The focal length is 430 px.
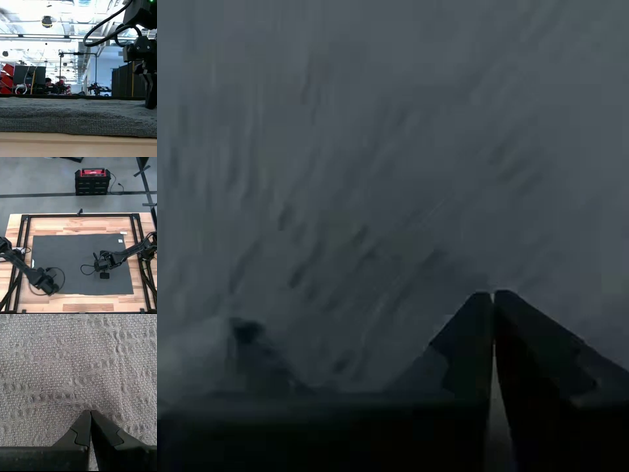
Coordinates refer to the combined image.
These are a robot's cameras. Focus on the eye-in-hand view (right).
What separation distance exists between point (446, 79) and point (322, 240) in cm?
5.4

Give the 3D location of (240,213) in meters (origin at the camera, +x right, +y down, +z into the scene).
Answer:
(-0.040, -0.006, 0.122)

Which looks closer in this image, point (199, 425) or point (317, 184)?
point (199, 425)

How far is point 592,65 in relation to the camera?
0.102 metres

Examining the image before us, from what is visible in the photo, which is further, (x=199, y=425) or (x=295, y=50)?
(x=295, y=50)

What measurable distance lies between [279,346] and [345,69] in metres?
0.078

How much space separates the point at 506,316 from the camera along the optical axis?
8.5cm

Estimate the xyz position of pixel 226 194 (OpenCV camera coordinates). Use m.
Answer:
(-0.044, -0.011, 0.122)

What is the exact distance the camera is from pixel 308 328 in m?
0.123

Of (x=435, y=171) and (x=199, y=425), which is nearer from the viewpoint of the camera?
(x=199, y=425)

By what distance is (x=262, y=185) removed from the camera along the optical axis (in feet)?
0.393

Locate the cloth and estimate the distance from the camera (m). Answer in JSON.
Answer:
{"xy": [428, 156], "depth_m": 0.112}

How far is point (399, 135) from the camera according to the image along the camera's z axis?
11.2 centimetres

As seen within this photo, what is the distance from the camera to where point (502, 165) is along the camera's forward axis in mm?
109

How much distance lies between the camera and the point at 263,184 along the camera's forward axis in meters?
0.120

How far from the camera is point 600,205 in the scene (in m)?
0.106

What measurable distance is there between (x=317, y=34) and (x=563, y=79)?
0.064 m

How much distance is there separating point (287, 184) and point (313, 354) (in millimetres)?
48
